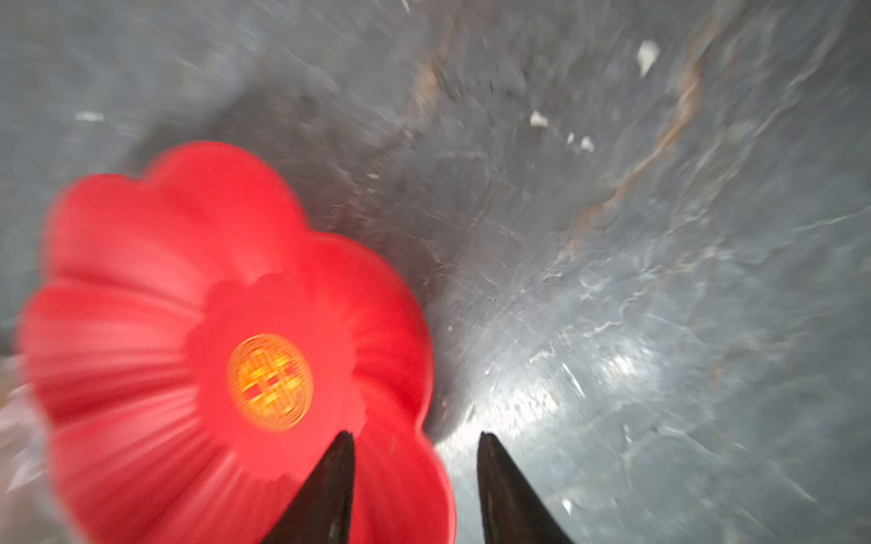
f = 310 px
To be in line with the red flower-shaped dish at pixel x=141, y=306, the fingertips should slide 17.1 cm to the left.
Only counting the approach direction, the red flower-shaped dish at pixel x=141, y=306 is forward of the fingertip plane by 10.2 cm.
